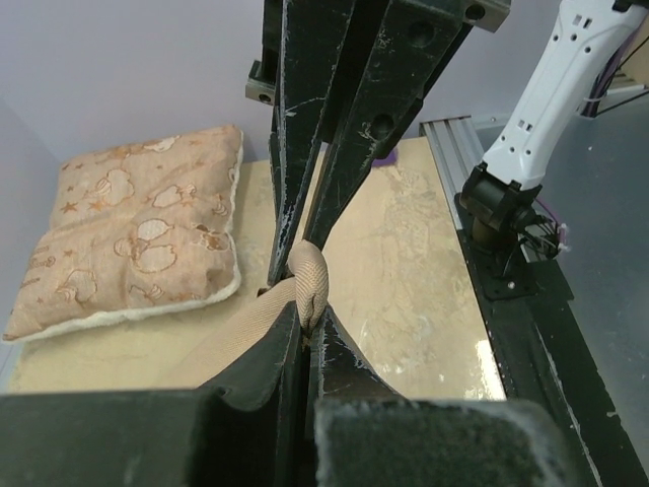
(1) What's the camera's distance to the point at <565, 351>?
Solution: I'd say 491 mm.
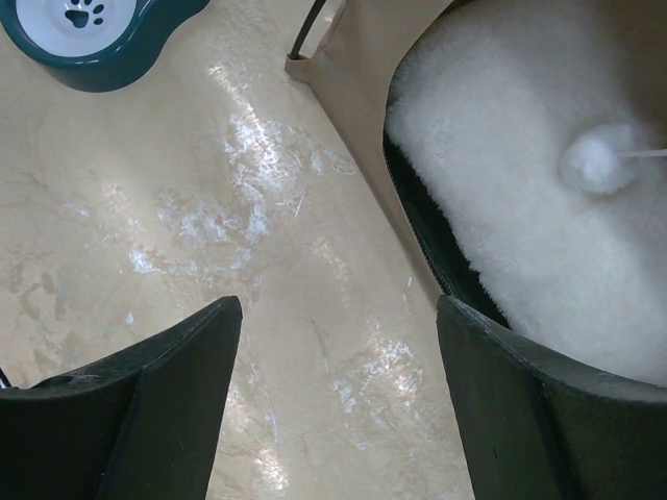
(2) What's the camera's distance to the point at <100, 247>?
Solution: I'd say 339 mm.
